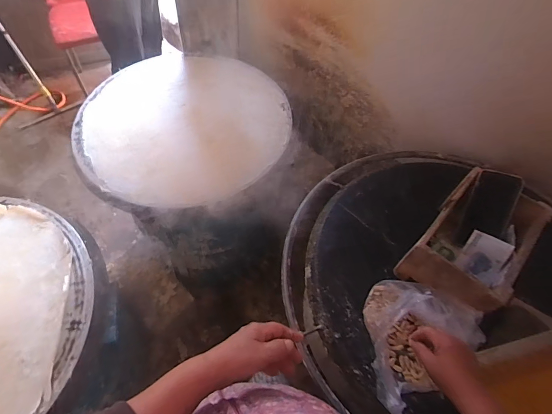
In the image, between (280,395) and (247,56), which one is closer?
(280,395)

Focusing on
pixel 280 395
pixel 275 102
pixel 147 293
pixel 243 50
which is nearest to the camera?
pixel 280 395

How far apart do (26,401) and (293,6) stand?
138.2 centimetres

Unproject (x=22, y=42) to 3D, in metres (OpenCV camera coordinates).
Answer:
(-1.579, -1.022, 2.014)

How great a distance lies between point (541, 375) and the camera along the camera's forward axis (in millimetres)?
616

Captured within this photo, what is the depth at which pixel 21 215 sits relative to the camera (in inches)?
31.47

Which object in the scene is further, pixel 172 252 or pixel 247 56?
pixel 247 56

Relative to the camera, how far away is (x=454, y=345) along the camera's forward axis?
20.50 inches

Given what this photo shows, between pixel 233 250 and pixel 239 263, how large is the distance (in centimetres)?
6.4

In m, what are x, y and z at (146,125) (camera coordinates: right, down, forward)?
(-0.370, -0.233, 0.943)

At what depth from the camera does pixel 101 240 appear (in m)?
1.596

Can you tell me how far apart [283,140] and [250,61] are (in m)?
0.711

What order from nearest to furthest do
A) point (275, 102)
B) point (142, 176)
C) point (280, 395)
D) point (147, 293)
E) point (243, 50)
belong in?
point (280, 395) → point (142, 176) → point (275, 102) → point (147, 293) → point (243, 50)

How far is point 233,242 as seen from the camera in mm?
1498

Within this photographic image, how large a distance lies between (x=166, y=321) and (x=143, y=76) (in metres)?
0.877

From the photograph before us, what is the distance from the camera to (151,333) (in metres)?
1.295

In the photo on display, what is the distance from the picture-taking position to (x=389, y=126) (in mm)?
1217

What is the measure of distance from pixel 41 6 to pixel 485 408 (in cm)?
269.7

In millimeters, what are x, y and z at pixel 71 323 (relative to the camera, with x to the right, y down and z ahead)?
(-427, 244, 680)

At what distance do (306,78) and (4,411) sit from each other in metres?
1.326

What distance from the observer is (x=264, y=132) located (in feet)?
3.327

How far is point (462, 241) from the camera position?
718 millimetres

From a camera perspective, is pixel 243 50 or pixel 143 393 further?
pixel 243 50
